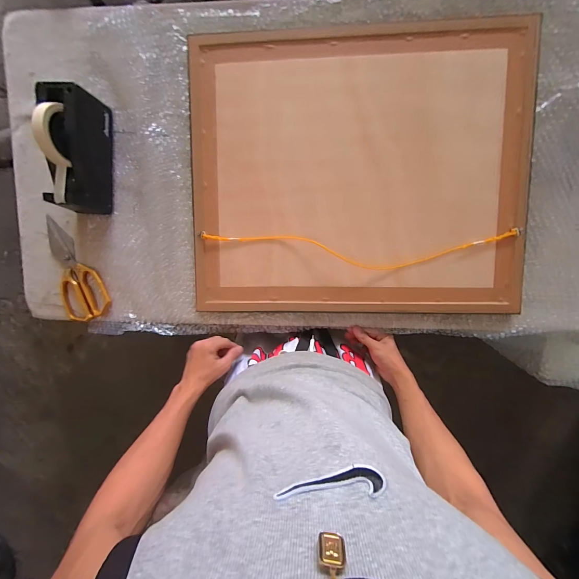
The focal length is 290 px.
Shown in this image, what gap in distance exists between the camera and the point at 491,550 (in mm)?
173

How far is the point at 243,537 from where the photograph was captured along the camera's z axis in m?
0.170

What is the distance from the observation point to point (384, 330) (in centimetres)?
58.1

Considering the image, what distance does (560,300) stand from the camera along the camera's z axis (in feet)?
1.784

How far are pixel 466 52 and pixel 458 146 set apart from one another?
15.2 cm

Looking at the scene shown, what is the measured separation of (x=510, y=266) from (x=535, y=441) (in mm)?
1395

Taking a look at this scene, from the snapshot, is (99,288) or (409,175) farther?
(99,288)

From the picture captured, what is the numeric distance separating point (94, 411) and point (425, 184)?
197.7cm

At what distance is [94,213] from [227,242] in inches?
10.89

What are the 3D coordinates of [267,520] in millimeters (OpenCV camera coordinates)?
(-14, 143, 180)

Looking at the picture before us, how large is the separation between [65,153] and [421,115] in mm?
616

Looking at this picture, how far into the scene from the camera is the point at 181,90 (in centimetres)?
55.4

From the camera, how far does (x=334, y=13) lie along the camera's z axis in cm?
51.9

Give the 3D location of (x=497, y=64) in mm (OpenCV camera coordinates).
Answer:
(353, -383, 498)

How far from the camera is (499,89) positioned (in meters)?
0.500

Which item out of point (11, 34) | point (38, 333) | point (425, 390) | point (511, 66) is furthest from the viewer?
point (425, 390)

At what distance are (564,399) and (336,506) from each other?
5.523 ft

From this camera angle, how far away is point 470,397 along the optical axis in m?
1.547

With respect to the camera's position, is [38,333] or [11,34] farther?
[38,333]

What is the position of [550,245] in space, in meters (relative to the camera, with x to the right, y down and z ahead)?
(0.479, -0.081, 0.537)

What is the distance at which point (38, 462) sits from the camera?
157.4cm

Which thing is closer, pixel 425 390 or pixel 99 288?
pixel 99 288

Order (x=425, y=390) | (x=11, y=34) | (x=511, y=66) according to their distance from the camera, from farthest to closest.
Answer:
(x=425, y=390) → (x=11, y=34) → (x=511, y=66)
